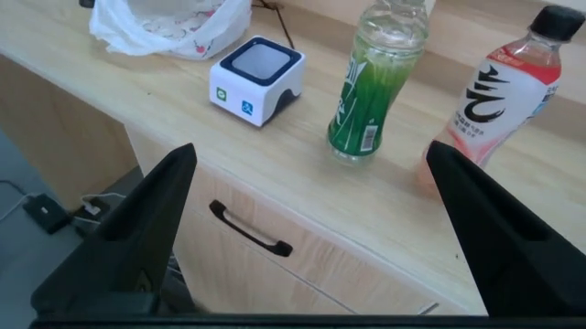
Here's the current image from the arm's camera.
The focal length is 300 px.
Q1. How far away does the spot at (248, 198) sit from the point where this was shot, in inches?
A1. 15.1 inches from the camera.

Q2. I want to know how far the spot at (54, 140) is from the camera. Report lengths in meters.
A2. Roughly 1.183 meters.

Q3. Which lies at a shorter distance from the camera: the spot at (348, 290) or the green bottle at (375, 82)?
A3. The green bottle at (375, 82) is closer.

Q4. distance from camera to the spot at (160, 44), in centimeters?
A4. Maybe 51.4 centimeters.

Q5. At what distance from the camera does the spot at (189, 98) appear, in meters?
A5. 0.473 meters, roughly.

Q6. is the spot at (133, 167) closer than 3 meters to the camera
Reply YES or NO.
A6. YES.

